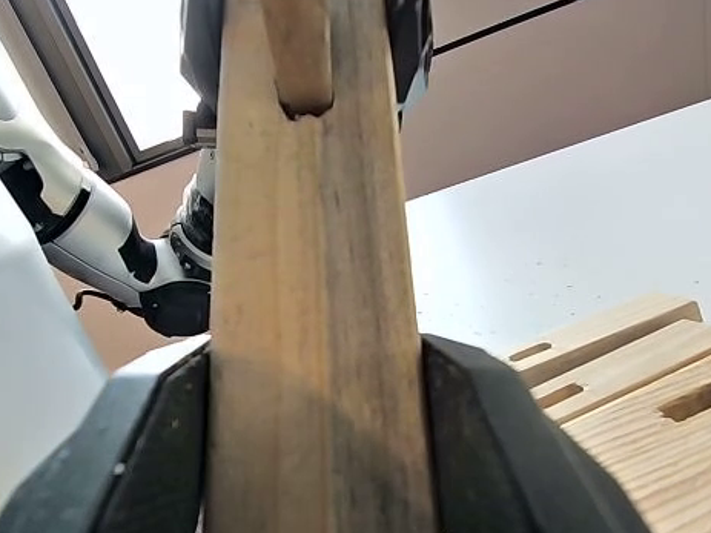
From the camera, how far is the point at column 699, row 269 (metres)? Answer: 0.378 metres
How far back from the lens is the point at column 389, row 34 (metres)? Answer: 0.128 metres
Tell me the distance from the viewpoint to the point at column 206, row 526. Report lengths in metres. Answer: 0.076 metres
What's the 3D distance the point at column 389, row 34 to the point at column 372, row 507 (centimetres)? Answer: 11.3 centimetres
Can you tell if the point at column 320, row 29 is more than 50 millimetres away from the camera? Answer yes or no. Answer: Yes
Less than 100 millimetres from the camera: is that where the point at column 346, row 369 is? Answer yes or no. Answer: Yes
